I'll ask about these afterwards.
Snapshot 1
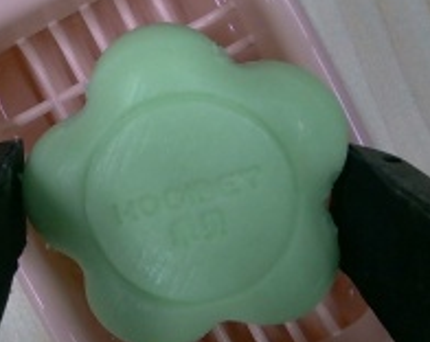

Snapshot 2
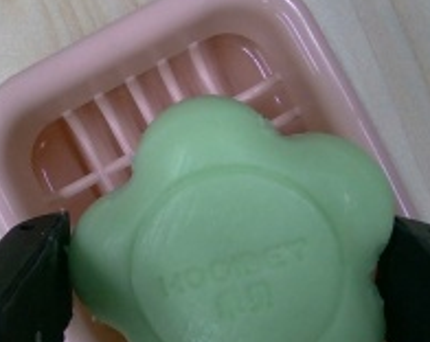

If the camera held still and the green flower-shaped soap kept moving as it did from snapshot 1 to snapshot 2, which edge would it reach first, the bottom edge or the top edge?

the bottom edge

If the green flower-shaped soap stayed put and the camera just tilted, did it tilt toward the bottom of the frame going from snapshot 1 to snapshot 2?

no

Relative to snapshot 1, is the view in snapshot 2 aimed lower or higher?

higher

